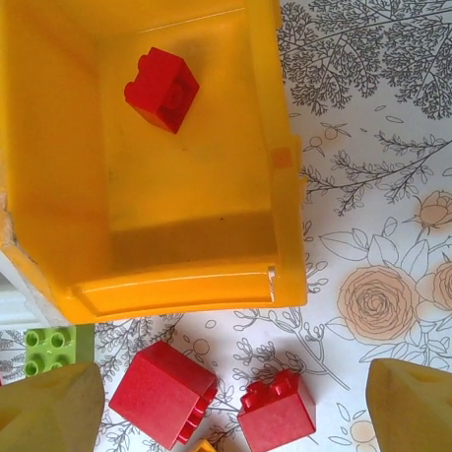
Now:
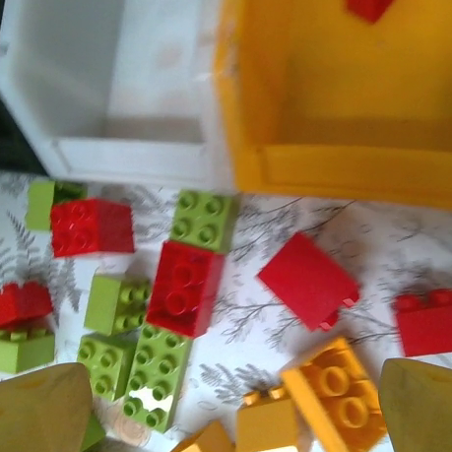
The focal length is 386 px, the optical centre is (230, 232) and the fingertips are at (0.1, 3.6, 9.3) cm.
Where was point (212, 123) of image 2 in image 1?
[18, 280]
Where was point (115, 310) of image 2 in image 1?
out of view
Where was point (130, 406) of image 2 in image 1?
out of view
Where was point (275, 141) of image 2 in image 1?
[100, 269]
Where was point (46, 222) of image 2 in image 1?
out of view
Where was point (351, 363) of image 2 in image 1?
out of view
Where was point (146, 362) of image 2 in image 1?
out of view
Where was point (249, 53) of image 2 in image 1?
[36, 210]
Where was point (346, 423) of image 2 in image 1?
out of view
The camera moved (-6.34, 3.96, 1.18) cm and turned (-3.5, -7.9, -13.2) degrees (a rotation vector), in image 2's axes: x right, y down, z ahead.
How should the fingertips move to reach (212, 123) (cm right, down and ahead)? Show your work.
Match in image 1: (18, 280)
Lens distortion: small
Corrected for the turn = (18, 280) rotated by (3.5, 7.9, 13.2) degrees = (80, 214)
Shift in x = 80 - 212 = -132 px
Pixels from centre = 80 - 230 = -150 px
Depth = (focal length * move right - pixels from centre * move ahead) / shift = (386 * (-6.34) - (-150) * 1.18) / (-132) = (-2447.24 - (-177)) / (-132) = -2270.24 / (-132) = 17.2 cm
Right of the camera = (x - centre x) * depth / focal length = (212 - 230) * 17.2 / 386 = -0.8 cm
Down from the camera = (y - centre y) * depth / focal length = (123 - 232) * 17.2 / 386 = -4.9 cm
Offset = (right, down, depth) - fingertips = (-0.8, -4.9, 17.2) - (0.1, 3.6, 9.3) = (-0.9, -8.5, 7.9) cm
Between the fingers? no
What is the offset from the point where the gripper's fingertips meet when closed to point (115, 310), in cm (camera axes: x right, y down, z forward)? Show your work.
Match in image 1: out of view, so can't triangulate
Estimated depth ~ 21.6 cm
Right of the camera = (x - centre x) * depth / focal length = (115 - 230) * 21.6 / 386 = -6.4 cm
Down from the camera = (y - centre y) * depth / focal length = (310 - 232) * 21.6 / 386 = 4.4 cm
Offset = (right, down, depth) - fingertips = (-6.4, 4.4, 21.6) - (0.1, 3.6, 9.3) = (-6.5, 0.8, 12.3) cm
Between the fingers? no
